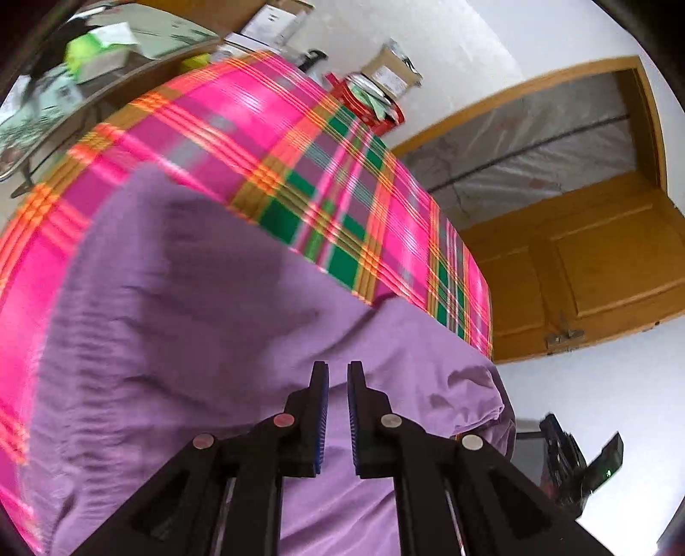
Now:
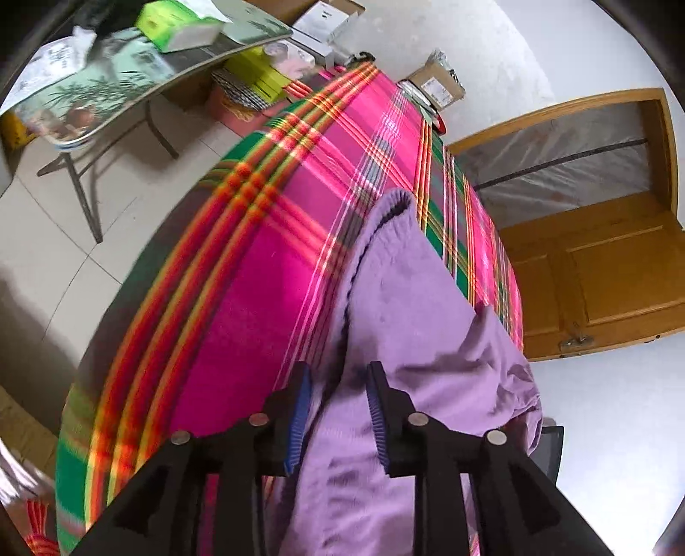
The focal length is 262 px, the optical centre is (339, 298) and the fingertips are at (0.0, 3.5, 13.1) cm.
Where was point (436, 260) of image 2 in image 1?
[255, 239]
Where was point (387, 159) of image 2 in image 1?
[221, 138]
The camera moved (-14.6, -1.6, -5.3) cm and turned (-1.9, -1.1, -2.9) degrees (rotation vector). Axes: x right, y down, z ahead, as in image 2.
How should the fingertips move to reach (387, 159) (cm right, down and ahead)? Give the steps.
In image 1: (221, 138)
Lens distortion: too large to triangulate
Estimated depth ≈ 23.7 cm
Right of the camera ≈ 4.9 cm
Down from the camera ≈ -14.2 cm
From the fingertips = (right, down, depth) - fingertips = (4.9, -14.2, 23.7) - (0.0, 3.5, 13.1) = (4.9, -17.7, 10.6) cm
Between the fingers? no
